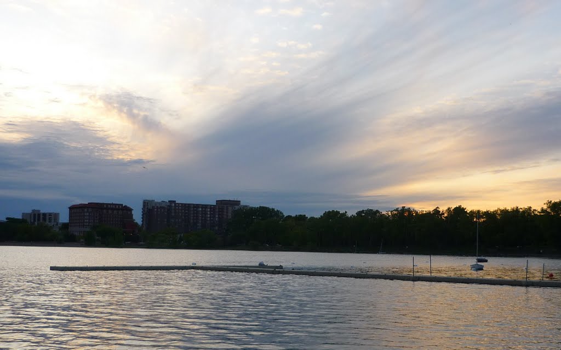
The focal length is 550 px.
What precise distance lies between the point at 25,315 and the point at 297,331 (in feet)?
46.4

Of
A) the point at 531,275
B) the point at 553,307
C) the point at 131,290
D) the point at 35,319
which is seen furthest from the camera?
the point at 531,275

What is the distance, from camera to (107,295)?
37875mm

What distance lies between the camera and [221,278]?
57750 mm

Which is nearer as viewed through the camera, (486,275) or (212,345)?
(212,345)

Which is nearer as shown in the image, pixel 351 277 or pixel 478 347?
pixel 478 347

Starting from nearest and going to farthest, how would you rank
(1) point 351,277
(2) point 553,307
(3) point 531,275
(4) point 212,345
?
(4) point 212,345 → (2) point 553,307 → (1) point 351,277 → (3) point 531,275

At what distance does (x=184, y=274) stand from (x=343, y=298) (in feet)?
92.4

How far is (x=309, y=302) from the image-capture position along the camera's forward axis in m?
35.4

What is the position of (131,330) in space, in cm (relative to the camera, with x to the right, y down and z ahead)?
(-636, 667, 2339)

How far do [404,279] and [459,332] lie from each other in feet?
103

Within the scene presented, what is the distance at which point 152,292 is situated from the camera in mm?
40938

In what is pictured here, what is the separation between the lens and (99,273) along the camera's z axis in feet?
206

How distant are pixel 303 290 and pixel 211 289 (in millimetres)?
7394

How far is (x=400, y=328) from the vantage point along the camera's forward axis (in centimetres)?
2523

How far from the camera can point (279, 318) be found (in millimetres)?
27891

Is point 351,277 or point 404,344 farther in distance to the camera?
point 351,277

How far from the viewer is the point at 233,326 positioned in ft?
82.4

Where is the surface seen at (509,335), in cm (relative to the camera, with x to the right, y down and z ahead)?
(1008, 709, 2411)

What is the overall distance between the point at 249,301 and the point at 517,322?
1614 cm

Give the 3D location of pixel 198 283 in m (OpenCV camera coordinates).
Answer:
(-7.53, 9.99, 50.25)

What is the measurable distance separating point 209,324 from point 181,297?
12749 mm

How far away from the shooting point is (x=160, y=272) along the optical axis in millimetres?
66938
